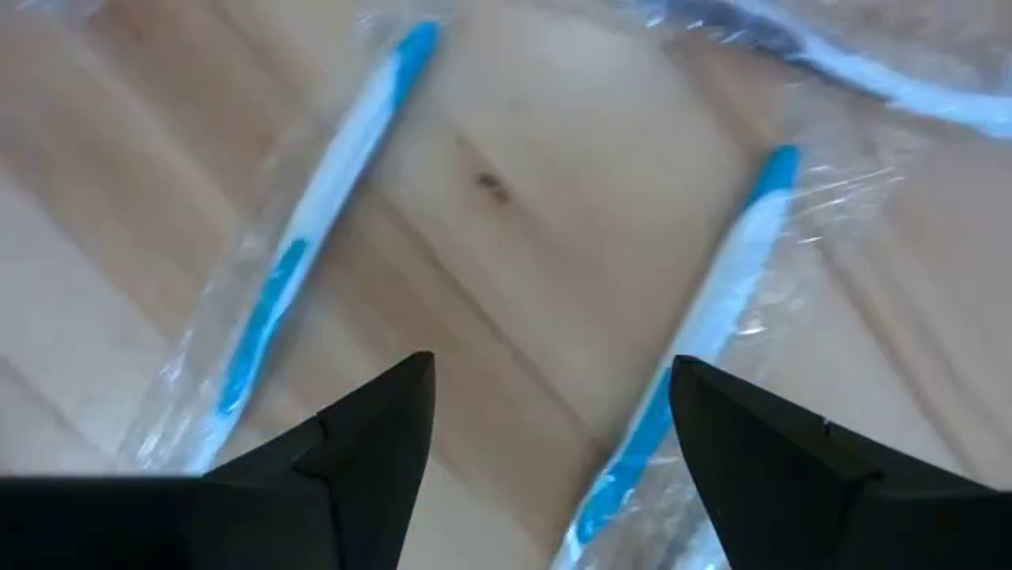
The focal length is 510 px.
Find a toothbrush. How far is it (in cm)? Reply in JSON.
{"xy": [391, 79], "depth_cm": 12.5}
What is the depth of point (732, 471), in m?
0.08
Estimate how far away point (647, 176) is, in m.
0.13
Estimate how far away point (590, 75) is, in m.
0.12
